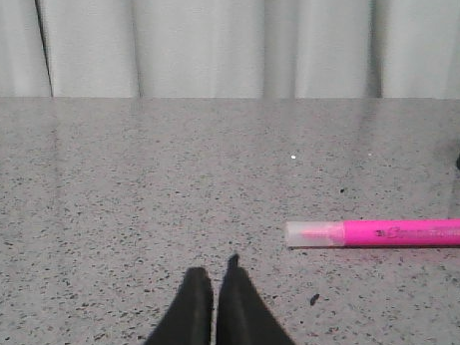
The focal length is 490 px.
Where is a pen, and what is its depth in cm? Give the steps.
Location: (392, 232)
Edge pixels: (392, 220), (392, 246)
Span in the image = 246 − 220 = 26 px
Actual span ≈ 1.6 cm
Depth = focal length × actual span ÷ span in the image = 490 × 1.6 ÷ 26 = 30.2 cm
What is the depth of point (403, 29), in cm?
61.6
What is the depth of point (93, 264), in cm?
28.3
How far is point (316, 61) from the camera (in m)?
0.619
